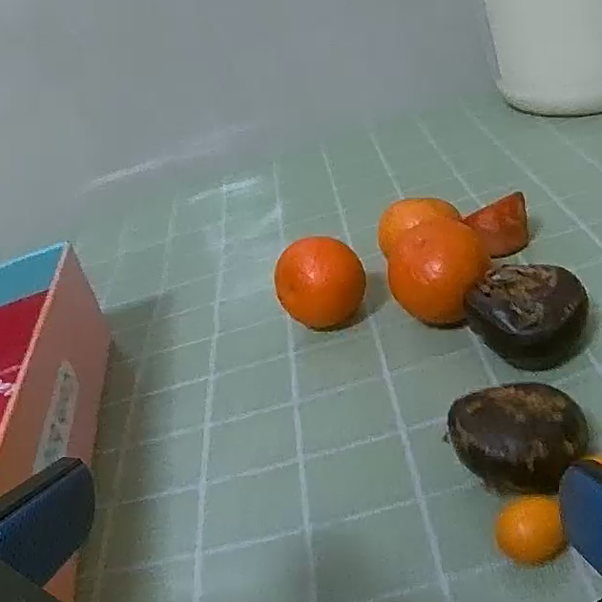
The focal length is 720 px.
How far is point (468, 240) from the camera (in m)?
0.278
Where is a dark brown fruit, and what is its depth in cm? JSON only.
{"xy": [518, 437], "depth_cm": 19.0}
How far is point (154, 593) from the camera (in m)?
0.208
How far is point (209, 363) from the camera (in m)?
0.318
